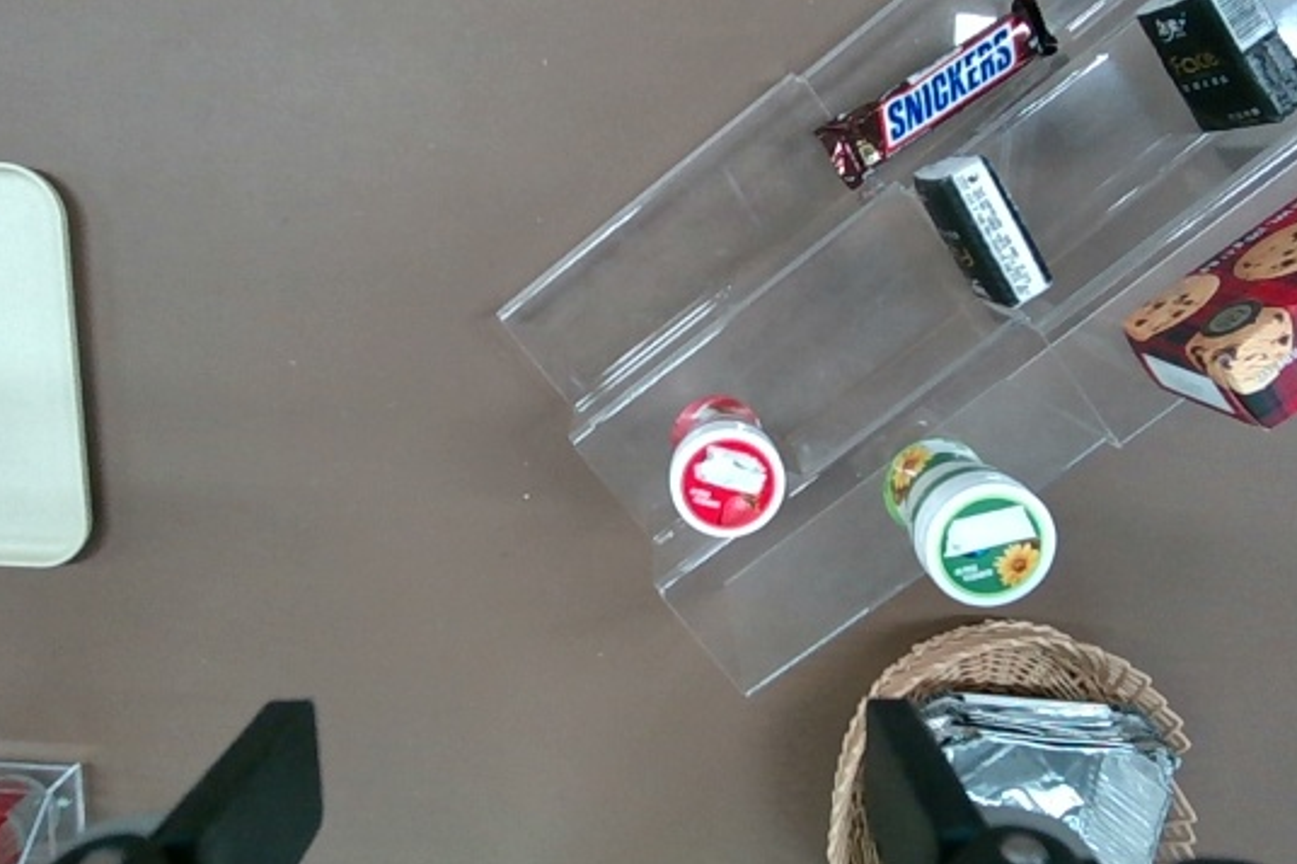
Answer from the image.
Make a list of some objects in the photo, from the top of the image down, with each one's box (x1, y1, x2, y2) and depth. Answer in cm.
- chocolate candy bar: [915, 155, 1053, 307], 43.5 cm
- clear plastic bin: [571, 194, 1024, 532], 60.2 cm
- clear plastic bin: [653, 329, 1108, 695], 57.7 cm

